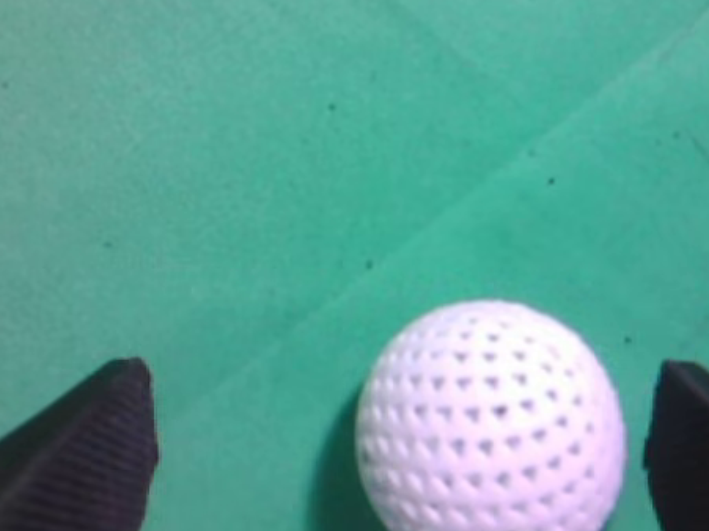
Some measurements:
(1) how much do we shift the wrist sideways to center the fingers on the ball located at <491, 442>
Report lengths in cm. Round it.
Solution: It's 1cm right.
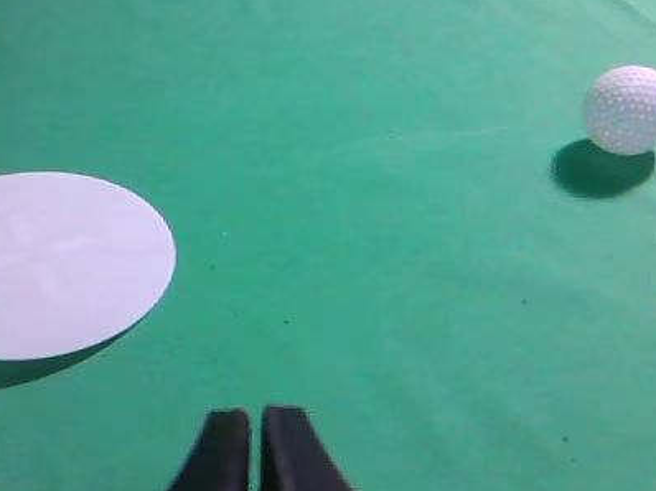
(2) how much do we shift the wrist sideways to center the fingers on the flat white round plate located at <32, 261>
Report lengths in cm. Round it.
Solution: It's 9cm left.
